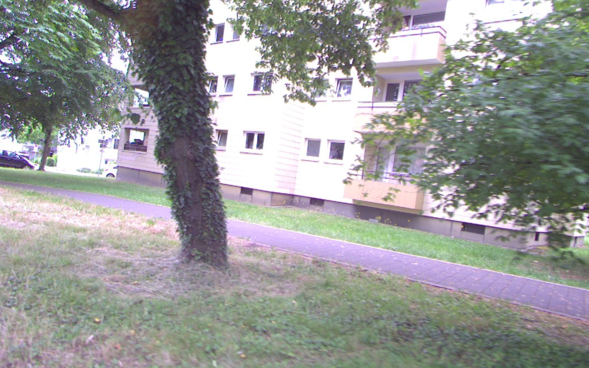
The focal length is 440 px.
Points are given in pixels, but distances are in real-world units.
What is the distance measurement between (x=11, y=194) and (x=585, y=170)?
43.0 feet

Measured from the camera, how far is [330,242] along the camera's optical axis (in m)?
9.94

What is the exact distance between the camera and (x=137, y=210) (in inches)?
461

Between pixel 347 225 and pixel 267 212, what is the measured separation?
3.24m

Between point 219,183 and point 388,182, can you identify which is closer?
point 219,183

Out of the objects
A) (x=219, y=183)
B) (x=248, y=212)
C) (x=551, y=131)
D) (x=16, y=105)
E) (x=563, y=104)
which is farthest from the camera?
(x=16, y=105)

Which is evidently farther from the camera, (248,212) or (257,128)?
(257,128)

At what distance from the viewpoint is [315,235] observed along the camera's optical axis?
10926mm

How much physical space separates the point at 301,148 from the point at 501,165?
17242 millimetres

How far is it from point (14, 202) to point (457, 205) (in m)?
9.30

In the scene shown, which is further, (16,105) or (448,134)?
(16,105)

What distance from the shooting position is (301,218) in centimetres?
1569

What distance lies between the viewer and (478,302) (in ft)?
19.8

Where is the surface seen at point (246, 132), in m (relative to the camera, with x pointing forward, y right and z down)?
(20.80, -2.31, -2.35)

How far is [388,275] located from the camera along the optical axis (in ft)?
22.7

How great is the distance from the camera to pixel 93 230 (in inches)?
291

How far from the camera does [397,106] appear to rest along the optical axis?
459 cm

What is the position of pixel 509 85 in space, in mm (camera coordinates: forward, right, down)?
(2609, 1244, -547)

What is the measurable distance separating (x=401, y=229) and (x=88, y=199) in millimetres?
10590

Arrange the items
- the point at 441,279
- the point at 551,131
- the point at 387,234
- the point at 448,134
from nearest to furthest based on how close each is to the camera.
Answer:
1. the point at 551,131
2. the point at 448,134
3. the point at 441,279
4. the point at 387,234

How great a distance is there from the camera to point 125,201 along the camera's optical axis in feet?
46.7

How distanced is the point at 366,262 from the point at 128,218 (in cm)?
539

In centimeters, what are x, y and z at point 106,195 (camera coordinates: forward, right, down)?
(1560, -686, 39)
